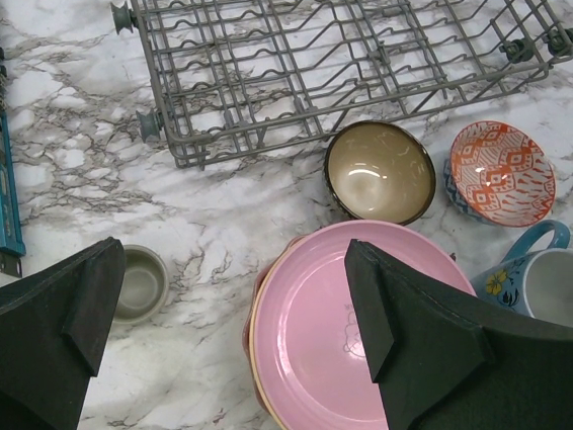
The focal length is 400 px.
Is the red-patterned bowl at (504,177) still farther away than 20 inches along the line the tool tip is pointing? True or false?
False
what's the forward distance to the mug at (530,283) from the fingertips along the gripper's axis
Roughly 3.3 inches
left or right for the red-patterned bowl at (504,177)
Right
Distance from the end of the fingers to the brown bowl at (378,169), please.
Roughly 12.7 inches
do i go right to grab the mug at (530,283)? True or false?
True
